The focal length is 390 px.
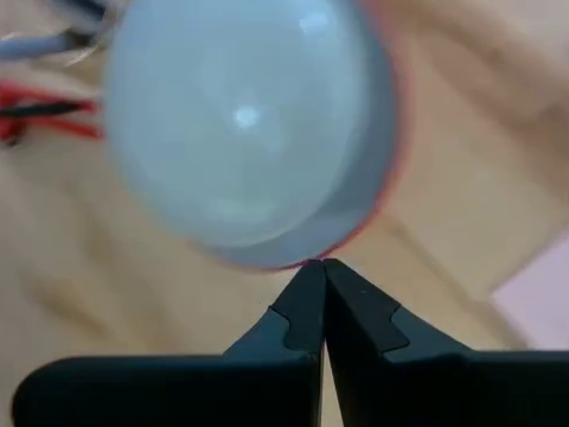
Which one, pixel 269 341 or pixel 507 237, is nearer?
pixel 269 341

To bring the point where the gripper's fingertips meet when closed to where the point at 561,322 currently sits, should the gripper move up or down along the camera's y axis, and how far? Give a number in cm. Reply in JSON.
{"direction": "down", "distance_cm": 4.6}

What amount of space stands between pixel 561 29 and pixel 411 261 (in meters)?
0.175

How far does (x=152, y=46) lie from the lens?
122 millimetres

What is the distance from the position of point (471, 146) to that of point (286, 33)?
0.609ft

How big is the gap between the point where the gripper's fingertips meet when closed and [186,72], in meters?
0.076

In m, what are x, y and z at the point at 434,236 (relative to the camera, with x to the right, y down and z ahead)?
(0.100, 0.015, 0.252)

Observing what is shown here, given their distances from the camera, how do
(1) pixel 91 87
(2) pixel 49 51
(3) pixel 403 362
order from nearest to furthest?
(3) pixel 403 362, (2) pixel 49 51, (1) pixel 91 87

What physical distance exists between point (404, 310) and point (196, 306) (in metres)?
0.252

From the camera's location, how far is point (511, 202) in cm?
23.8

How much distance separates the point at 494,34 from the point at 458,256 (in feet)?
0.485

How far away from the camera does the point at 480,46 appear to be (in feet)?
0.814

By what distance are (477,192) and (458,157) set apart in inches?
1.03

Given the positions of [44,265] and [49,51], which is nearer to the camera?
[49,51]

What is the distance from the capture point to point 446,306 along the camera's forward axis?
24.7 centimetres

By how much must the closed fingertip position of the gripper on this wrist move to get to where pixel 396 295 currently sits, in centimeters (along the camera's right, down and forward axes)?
(6.1, 3.7, 14.9)

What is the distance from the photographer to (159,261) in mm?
315

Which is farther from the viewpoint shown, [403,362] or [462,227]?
[462,227]

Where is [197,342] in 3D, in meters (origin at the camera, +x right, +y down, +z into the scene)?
(-0.067, 0.100, 0.301)

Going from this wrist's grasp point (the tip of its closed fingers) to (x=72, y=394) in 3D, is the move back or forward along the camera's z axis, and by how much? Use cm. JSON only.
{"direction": "back", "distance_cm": 7.4}

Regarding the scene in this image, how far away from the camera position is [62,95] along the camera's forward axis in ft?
1.160

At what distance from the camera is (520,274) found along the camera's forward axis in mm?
231

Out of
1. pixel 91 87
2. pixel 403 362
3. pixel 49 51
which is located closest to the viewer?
pixel 403 362

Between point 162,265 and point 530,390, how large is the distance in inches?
11.99

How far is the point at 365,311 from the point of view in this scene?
0.074 m

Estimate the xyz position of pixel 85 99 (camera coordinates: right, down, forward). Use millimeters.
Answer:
(-176, -102, 346)

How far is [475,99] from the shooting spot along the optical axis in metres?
0.248
